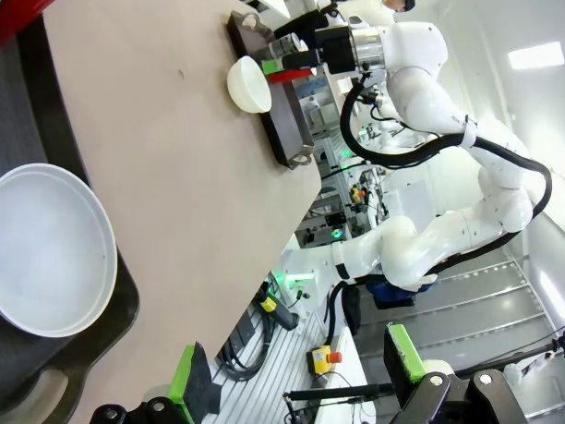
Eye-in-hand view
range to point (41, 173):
19 centimetres
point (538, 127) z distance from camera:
273 centimetres
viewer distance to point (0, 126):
19 centimetres
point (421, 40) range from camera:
48 centimetres
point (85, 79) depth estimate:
30 centimetres
